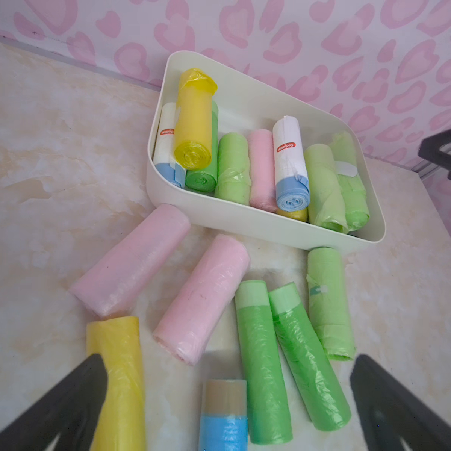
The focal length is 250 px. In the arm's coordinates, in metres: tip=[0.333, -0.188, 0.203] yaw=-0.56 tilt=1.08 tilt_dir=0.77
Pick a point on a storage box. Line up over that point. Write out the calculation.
Storage box: pixel (252, 105)
Spot straight below the gripper: (149, 383)
Error right in the image ≈ 0.111 m
Error up in the image ≈ 0.405 m
Image right, in the arm's axes = (cos(yaw), sin(yaw)) = (cos(-0.56), sin(-0.56)) = (0.847, -0.531)
Image up, in the arm's axes = (-sin(yaw), cos(yaw)) = (0.531, 0.847)
Move = error right · image right + error up · image up = 0.111 · (0.847, -0.531) + 0.405 · (0.531, 0.847) = (0.309, 0.284) m
Target = tip + move = (0.333, -0.188) + (0.309, 0.284) = (0.642, 0.096) m
Length of the move = √(0.309² + 0.284²) = 0.420 m
Lined up before moving (within 0.02 m)? 0.420 ≥ 0.02, so no
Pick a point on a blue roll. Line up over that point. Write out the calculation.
Blue roll: pixel (292, 186)
Spot straight below the gripper: (149, 383)
Error right in the image ≈ 0.138 m
Error up in the image ≈ 0.207 m
Image right, in the arm's axes = (cos(yaw), sin(yaw)) = (cos(-0.56), sin(-0.56)) = (0.847, -0.531)
Image up, in the arm's axes = (-sin(yaw), cos(yaw)) = (0.531, 0.847)
Move = error right · image right + error up · image up = 0.138 · (0.847, -0.531) + 0.207 · (0.531, 0.847) = (0.227, 0.102) m
Target = tip + move = (0.333, -0.188) + (0.227, 0.102) = (0.560, -0.086) m
Length of the move = √(0.227² + 0.102²) = 0.249 m
Lined up before moving (within 0.02 m)? 0.249 ≥ 0.02, so no
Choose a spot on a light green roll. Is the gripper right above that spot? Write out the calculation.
Light green roll: pixel (315, 378)
Spot straight below the gripper: (149, 383)
Error right in the image ≈ 0.170 m
Error up in the image ≈ 0.003 m
Image right, in the arm's axes = (cos(yaw), sin(yaw)) = (cos(-0.56), sin(-0.56)) = (0.847, -0.531)
Image up, in the arm's axes = (-sin(yaw), cos(yaw)) = (0.531, 0.847)
Move = error right · image right + error up · image up = 0.170 · (0.847, -0.531) + 0.003 · (0.531, 0.847) = (0.146, -0.088) m
Target = tip + move = (0.333, -0.188) + (0.146, -0.088) = (0.479, -0.276) m
Length of the move = √(0.146² + (-0.088)²) = 0.170 m
Lined up (within 0.02 m)? 0.170 ≥ 0.02, so no
